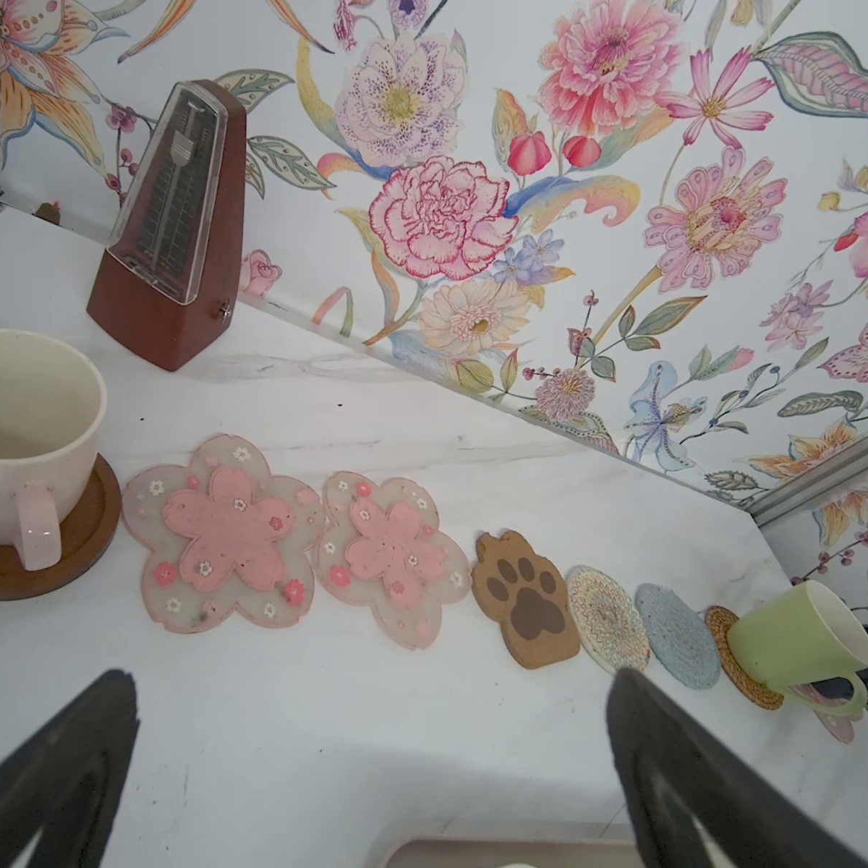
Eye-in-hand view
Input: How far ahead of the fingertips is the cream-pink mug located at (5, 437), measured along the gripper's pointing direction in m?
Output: 0.193
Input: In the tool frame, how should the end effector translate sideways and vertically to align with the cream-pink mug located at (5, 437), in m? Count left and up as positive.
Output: (0.212, -0.048)
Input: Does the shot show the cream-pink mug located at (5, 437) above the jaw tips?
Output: yes
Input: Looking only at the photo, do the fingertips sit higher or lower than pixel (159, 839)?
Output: higher
